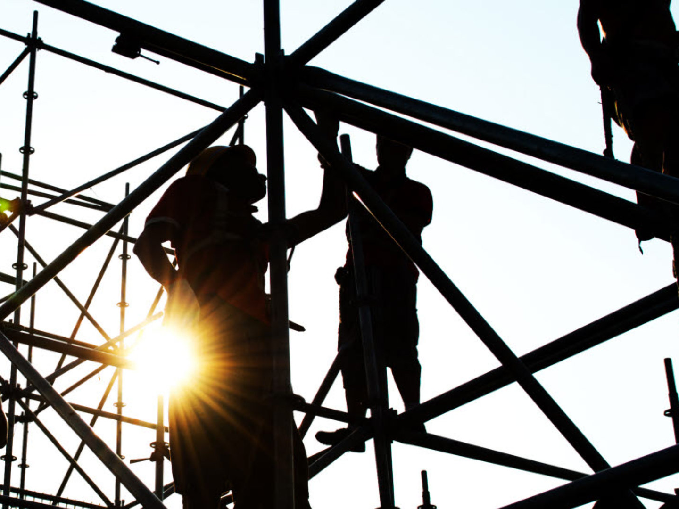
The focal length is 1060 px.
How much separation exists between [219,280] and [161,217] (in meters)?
0.33

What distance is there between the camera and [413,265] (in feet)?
19.7

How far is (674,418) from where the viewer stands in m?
5.44

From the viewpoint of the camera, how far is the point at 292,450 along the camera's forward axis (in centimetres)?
336

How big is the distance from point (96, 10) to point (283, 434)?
5.60 feet

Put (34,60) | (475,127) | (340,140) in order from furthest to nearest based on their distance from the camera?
(34,60) > (340,140) > (475,127)

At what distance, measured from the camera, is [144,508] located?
3.49 meters

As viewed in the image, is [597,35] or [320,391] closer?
[597,35]

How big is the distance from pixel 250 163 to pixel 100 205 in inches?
207

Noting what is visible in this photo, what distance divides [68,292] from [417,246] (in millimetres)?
5898

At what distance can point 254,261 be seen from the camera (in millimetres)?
4206

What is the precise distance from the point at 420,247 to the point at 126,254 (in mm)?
6331

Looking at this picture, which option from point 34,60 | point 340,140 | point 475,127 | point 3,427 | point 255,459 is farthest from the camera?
point 34,60

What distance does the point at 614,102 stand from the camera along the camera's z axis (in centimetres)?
452

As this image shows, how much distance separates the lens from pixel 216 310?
13.3 ft

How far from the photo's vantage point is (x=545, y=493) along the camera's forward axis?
253 cm

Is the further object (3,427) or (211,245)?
(3,427)

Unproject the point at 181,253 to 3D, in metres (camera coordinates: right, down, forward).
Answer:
(-0.63, 0.00, 4.19)

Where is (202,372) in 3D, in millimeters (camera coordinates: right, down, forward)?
(-504, 434, 3911)

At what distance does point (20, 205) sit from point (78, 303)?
1311 mm

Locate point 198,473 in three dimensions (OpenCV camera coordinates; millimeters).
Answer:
(-512, 795, 3839)

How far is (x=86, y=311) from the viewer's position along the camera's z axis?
29.8 ft
